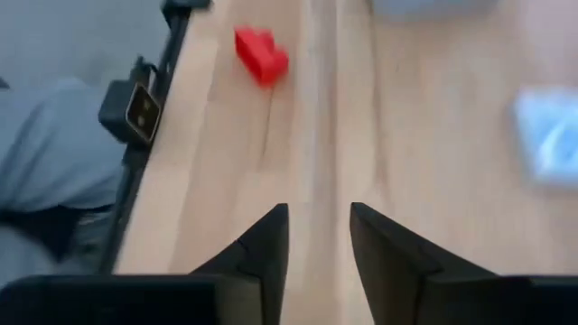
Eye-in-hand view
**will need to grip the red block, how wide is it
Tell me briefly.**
The red block measures 0.041 m across.

